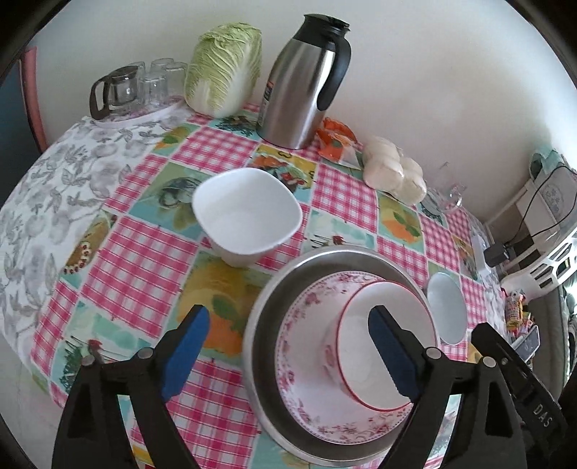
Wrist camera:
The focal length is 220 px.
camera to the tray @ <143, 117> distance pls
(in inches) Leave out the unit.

13

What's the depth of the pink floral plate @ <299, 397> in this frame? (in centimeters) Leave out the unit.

16

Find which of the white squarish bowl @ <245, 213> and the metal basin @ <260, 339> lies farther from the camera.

white squarish bowl

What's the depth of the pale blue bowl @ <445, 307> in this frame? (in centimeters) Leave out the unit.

28

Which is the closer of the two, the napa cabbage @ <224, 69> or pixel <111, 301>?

pixel <111, 301>

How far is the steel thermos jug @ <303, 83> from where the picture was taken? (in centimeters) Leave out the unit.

29

